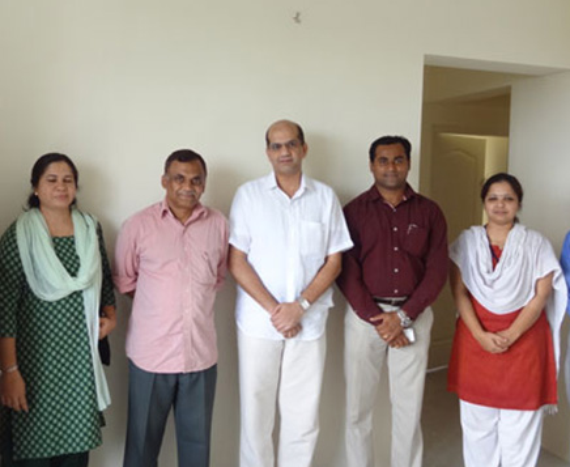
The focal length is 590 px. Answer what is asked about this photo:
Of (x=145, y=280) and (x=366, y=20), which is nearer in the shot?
(x=145, y=280)

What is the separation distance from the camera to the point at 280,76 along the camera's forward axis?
2847 millimetres

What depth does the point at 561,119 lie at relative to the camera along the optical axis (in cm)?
371

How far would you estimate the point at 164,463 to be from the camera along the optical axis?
2.77m

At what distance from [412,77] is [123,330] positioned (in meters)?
1.93

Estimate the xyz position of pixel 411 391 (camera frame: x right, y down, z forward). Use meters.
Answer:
(0.59, 0.74, 2.85)

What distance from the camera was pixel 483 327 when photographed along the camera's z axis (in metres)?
2.90

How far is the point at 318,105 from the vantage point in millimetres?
2939

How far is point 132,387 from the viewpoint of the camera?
95.4 inches

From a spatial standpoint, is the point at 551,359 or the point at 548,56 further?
the point at 548,56

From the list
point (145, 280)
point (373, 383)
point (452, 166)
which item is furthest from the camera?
point (452, 166)

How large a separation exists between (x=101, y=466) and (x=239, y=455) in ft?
2.09

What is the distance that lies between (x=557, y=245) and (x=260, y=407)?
2.19 metres

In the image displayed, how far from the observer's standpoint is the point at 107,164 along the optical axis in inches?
101

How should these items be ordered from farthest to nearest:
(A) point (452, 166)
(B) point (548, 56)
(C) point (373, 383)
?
(A) point (452, 166)
(B) point (548, 56)
(C) point (373, 383)

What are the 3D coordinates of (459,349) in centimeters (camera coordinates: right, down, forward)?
(86, 57, 300)

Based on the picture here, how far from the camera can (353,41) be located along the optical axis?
298cm

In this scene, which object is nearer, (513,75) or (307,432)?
(307,432)

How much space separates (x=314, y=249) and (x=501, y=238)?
96cm

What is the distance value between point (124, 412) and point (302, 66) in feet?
6.07

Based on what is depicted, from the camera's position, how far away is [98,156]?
2.55 metres

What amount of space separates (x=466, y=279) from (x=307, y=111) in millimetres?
1122

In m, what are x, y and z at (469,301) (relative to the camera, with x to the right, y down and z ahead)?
(0.90, 0.33, 2.94)
